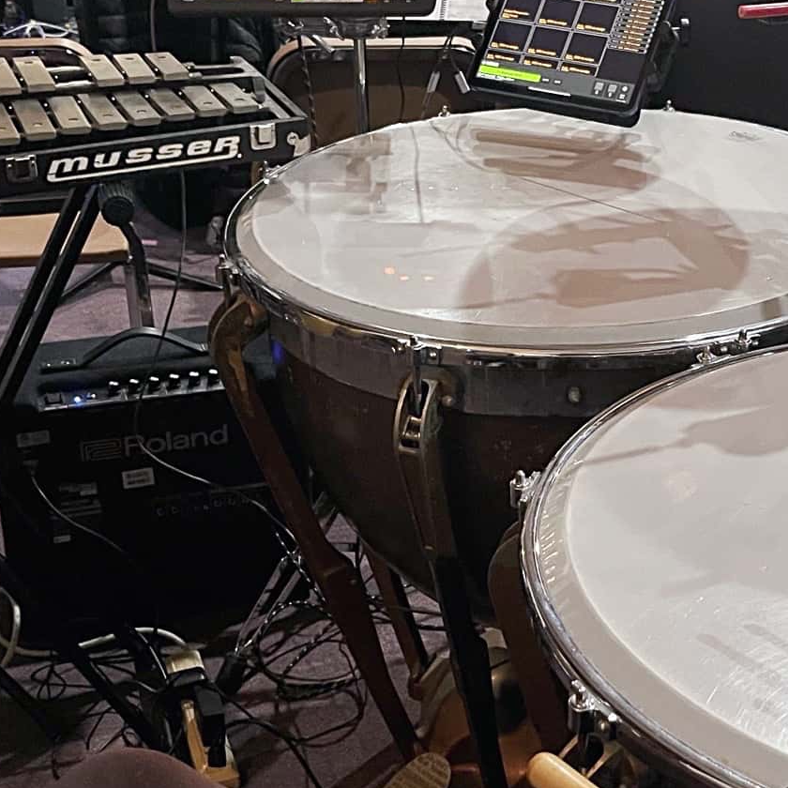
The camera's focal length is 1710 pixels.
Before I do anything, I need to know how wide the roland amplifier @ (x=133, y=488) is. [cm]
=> Maybe 42.4cm.
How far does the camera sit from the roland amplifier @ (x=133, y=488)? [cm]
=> The depth is 250.9cm.
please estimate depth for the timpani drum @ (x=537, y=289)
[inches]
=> Its depth is about 72.8in.
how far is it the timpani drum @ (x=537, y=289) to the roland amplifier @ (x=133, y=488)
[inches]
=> About 35.8in.
